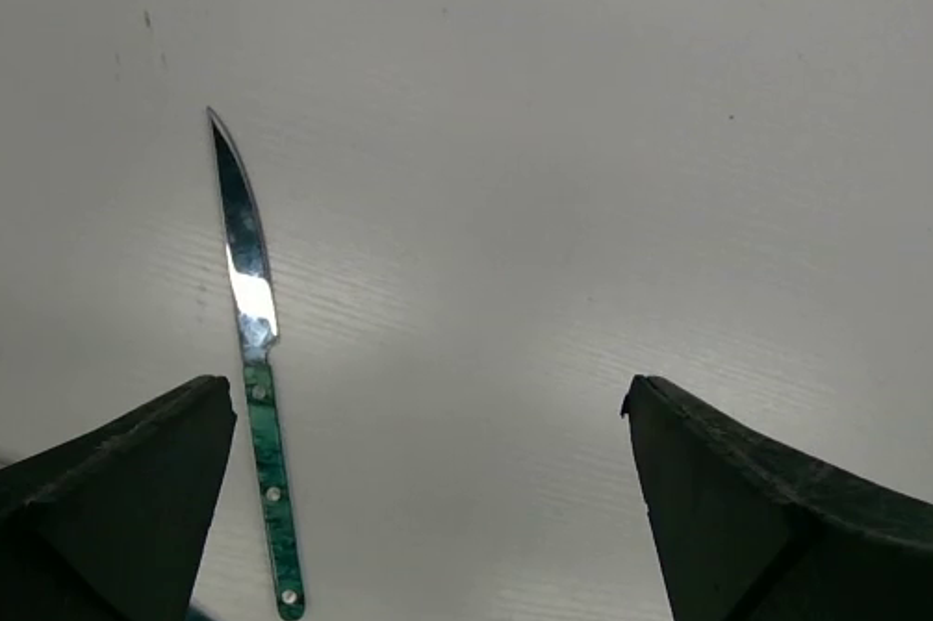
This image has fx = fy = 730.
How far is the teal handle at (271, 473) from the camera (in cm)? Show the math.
Actual size ≈ 11.7 cm
Opposite edges: (255, 361), (293, 620)
Size in pixels = √((293 − 255)² + (620 − 361)²) = 262 px
Depth = focal length × actual size ÷ size in pixels = 730 × 11.7 ÷ 262 = 32.6 cm
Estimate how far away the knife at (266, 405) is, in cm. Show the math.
Actual size ≈ 22.2 cm
Opposite edges: (231, 137), (295, 620)
Size in pixels = √((295 − 231)² + (620 − 137)²) = 487 px
Depth = focal length × actual size ÷ size in pixels = 730 × 22.2 ÷ 487 = 33.3 cm
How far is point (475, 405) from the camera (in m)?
0.34
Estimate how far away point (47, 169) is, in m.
0.33
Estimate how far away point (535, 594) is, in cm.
34.2
